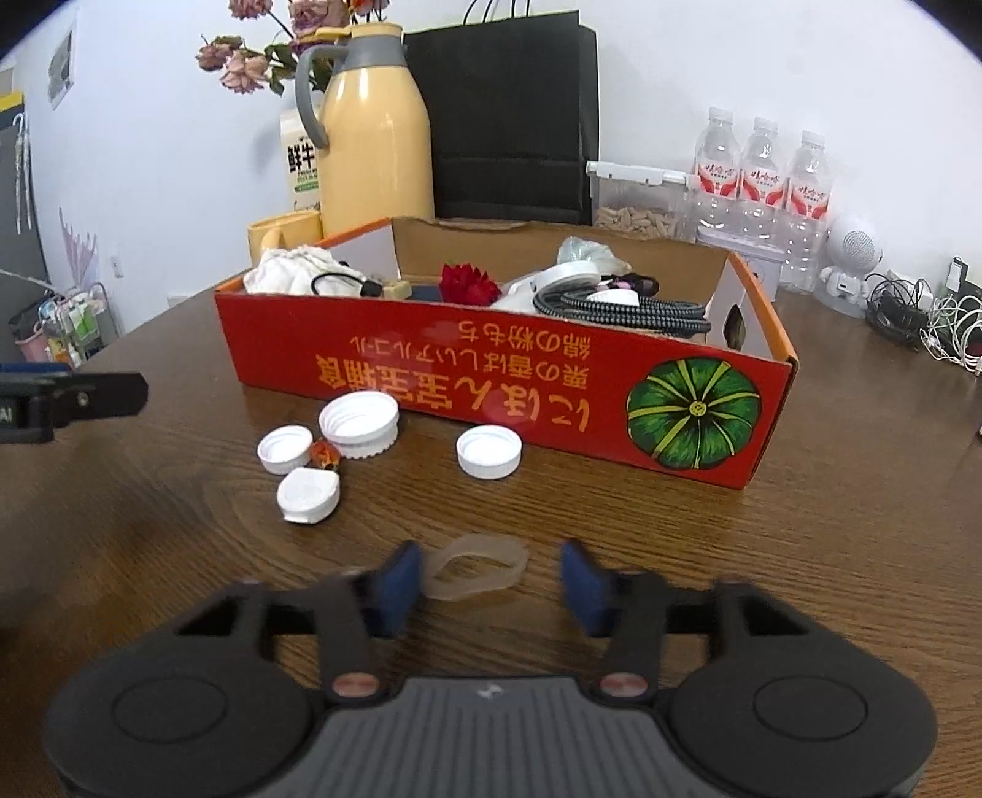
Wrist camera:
how far away is the cardboard box @ column 687, row 408 from the camera in this shot
Answer in centimetres. Answer: About 18.5 cm.
how far away is the small white round cap @ column 489, row 453 from the camera in this shot
Answer in centimetres. Answer: About 21.1 cm.
how far away is the red flower @ column 465, row 283 from the camera in this shot
Answer in centimetres. Answer: About 28.6 cm.
What does the small white round cap @ column 489, row 453 measure across? Answer in centimetres. Answer: About 3.0 cm.
Based on this photo, what's the distance between the small white round cap @ column 489, row 453 and the red flower @ column 465, row 283? Answer in centimetres. Answer: About 13.3 cm.
